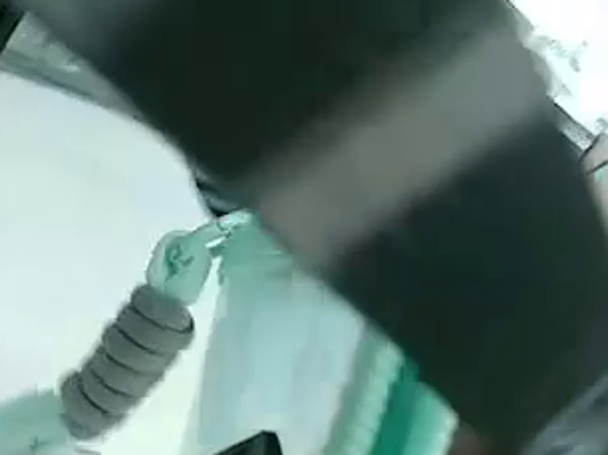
<question>What's the distance to point (171,432) from the camera position? Use a full sentence.</question>
<answer>Measured from the camera, point (171,432) is 18.6 inches away.</answer>
<question>What's the range from the camera to point (38,306)? Use a full sentence.</question>
<answer>Point (38,306) sits 18.8 inches from the camera.</answer>
<question>Camera-to-point (153,183) range? Use a full sentence.</question>
<answer>Measured from the camera, point (153,183) is 27.7 inches away.</answer>
<question>please estimate depth for point (54,251)
Use a full sentence.</question>
<answer>As far as I can tell, point (54,251) is 20.9 inches from the camera.</answer>
<question>depth of point (46,330)
Use a full sentence.</question>
<answer>In this image, the depth of point (46,330) is roughly 18.4 inches.</answer>
